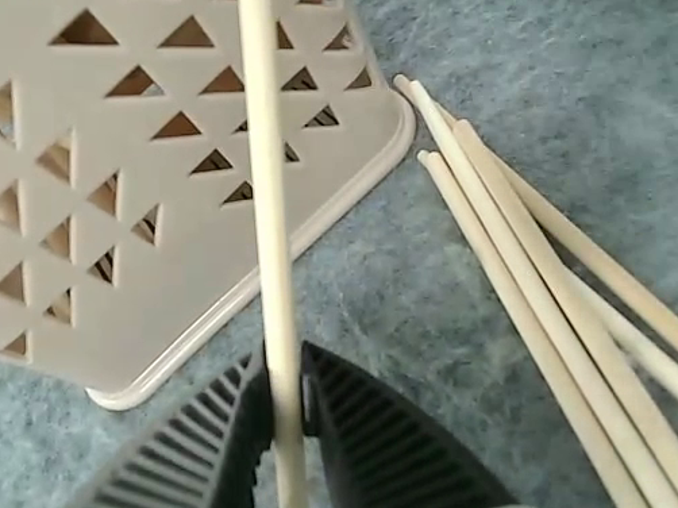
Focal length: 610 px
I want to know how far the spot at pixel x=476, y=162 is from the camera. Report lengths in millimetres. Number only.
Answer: 189
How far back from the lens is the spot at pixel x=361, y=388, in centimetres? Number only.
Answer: 10.6
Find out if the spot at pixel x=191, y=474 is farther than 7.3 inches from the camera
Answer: no
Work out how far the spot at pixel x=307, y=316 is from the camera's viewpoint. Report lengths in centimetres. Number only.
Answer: 19.1
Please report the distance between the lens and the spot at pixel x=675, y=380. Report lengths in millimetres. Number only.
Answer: 142
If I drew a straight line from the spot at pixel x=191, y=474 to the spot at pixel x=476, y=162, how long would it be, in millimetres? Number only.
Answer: 135
